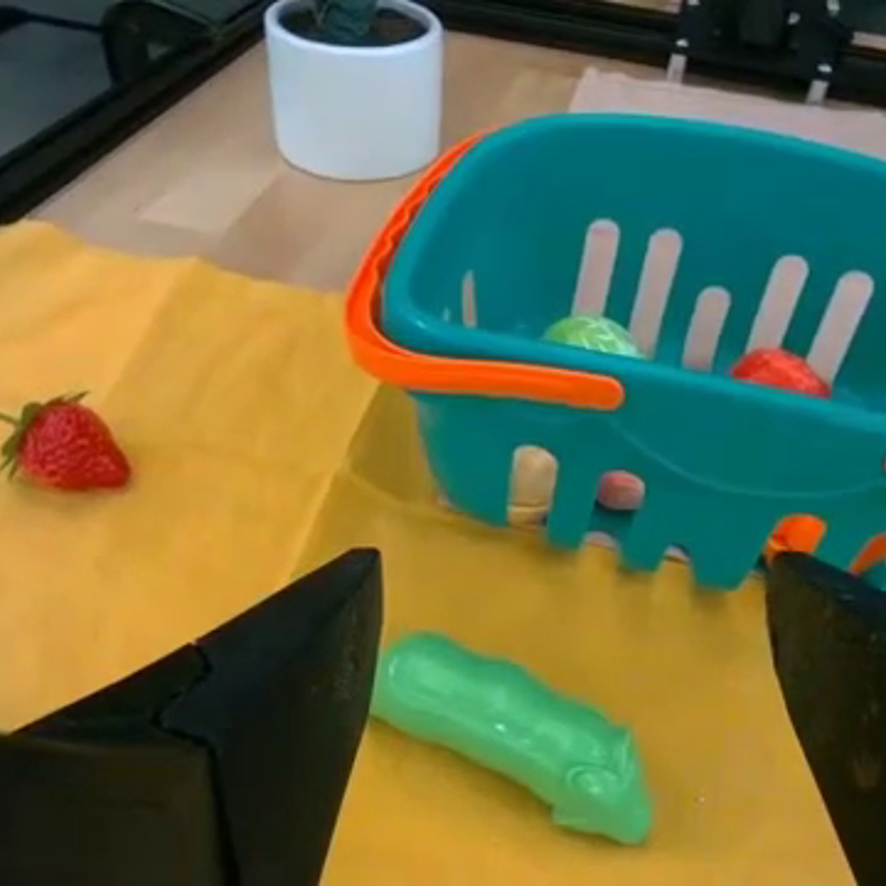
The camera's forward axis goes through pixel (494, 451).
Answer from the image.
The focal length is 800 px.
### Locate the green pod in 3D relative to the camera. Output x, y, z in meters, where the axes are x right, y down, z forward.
(-0.008, 0.067, 0.214)

